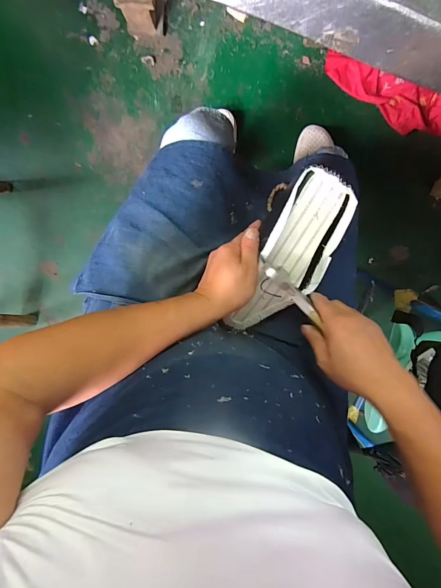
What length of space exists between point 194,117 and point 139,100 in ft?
1.923

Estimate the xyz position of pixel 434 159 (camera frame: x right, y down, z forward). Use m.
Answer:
(0.626, -0.388, 0.879)

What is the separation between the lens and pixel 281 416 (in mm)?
292

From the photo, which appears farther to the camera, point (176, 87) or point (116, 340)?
point (176, 87)

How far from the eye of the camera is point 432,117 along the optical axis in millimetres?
859

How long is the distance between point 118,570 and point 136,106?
40.86 inches

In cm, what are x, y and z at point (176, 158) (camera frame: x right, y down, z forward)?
(-5.6, -18.2, 44.2)

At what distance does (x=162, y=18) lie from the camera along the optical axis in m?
0.907

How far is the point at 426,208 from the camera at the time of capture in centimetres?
93.2

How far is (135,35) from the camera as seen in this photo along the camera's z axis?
911mm

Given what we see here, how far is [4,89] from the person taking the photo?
3.134 ft

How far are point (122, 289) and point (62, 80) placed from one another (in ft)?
2.774

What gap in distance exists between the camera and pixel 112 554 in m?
0.160

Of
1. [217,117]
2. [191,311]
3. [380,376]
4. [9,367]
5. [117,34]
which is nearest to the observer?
[9,367]

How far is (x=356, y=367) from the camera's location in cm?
32.2

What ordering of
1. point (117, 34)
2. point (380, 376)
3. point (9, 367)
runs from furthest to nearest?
point (117, 34) → point (380, 376) → point (9, 367)

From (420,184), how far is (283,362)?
33.45 inches

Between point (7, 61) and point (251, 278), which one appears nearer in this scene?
point (251, 278)

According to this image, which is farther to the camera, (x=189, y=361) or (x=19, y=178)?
(x=19, y=178)

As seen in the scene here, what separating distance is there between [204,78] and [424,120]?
0.634 metres

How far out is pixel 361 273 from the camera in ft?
2.768

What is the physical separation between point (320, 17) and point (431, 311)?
0.600 metres

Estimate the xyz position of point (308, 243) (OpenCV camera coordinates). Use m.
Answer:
(0.117, -0.064, 0.403)
